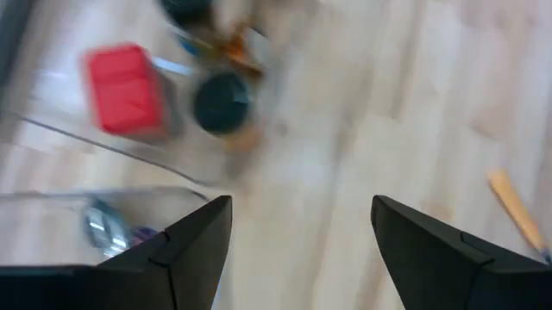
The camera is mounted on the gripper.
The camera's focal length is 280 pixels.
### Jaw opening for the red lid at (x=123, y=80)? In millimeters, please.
47 mm

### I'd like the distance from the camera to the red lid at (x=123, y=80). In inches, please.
8.2 in

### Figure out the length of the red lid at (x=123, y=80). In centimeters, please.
6.6 cm

